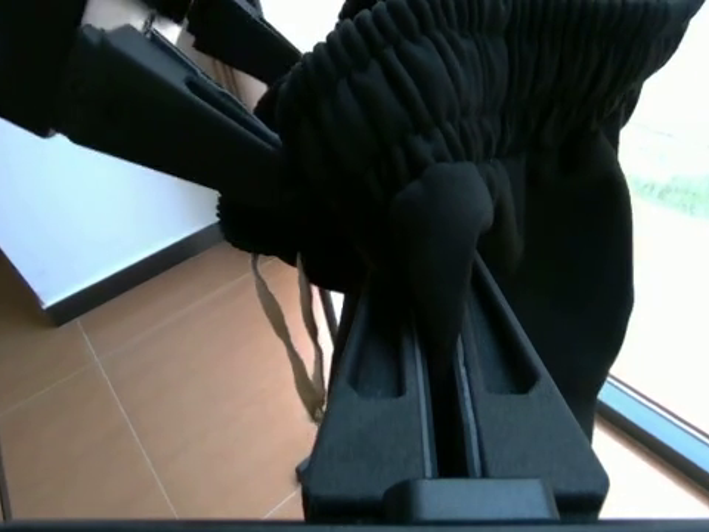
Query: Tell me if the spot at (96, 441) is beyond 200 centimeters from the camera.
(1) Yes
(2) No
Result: (2) No
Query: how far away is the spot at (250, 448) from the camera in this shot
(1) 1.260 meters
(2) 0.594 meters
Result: (1) 1.260 meters
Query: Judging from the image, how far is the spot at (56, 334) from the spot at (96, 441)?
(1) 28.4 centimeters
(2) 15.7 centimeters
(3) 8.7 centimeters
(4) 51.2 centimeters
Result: (4) 51.2 centimeters
